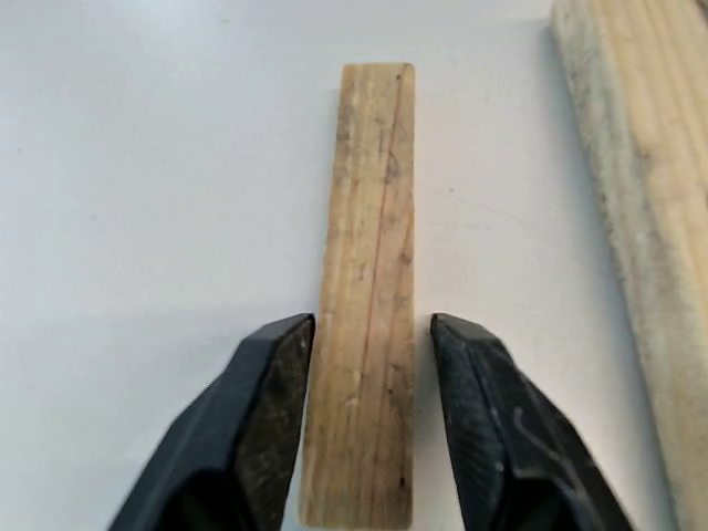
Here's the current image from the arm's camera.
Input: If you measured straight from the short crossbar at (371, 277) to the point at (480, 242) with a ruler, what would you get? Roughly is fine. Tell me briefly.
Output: From the short crossbar at (371, 277) to the point at (480, 242) it is 0.04 meters.
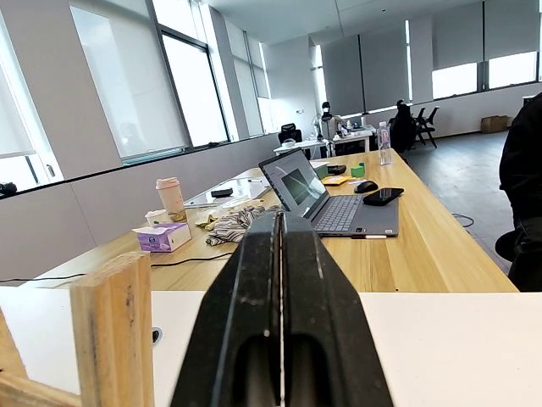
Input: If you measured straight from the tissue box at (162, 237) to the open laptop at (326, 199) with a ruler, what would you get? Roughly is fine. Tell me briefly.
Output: From the tissue box at (162, 237) to the open laptop at (326, 199) it is 0.62 meters.
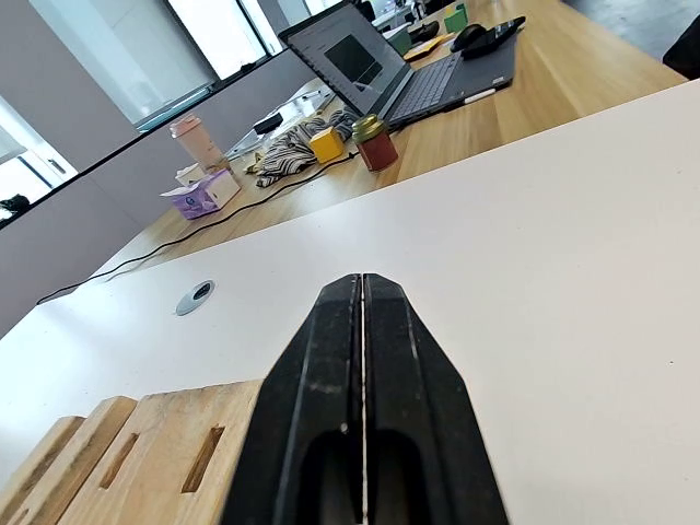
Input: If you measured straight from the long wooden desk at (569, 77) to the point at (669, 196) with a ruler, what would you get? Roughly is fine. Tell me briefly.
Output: From the long wooden desk at (569, 77) to the point at (669, 196) it is 0.32 meters.
